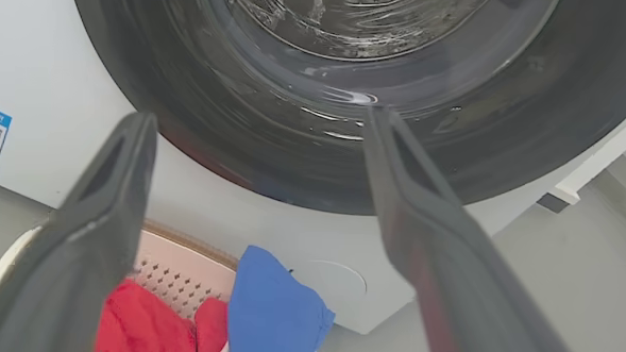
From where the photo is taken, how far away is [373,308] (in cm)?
73.9

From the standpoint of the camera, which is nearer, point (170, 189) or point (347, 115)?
point (347, 115)

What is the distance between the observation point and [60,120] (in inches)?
21.11

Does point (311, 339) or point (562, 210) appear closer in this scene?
point (311, 339)

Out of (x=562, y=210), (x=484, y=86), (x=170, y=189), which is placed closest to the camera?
(x=484, y=86)

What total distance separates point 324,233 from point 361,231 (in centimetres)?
4.4

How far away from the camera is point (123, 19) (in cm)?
41.6

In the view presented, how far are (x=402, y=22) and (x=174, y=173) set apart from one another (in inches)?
11.56

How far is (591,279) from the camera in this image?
1.304 m

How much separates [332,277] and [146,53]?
382mm

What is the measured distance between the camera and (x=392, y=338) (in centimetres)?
85.0

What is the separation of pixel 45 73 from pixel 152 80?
13.1 cm

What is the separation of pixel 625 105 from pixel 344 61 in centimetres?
25.0

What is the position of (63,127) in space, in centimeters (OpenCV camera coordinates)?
(-26.7, -5.1, 54.2)

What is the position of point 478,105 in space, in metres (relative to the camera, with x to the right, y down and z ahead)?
(0.151, -0.064, 0.481)

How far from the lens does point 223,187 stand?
1.939 feet

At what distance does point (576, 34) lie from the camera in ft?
1.393

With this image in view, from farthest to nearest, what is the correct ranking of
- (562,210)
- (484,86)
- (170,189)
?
(562,210) > (170,189) > (484,86)

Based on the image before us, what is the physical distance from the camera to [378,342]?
2.721 feet

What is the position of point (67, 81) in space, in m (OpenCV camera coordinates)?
(-0.246, -0.093, 0.502)

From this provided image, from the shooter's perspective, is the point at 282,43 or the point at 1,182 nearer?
the point at 282,43

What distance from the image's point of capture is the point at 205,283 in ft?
1.937

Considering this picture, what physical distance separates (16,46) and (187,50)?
0.180m
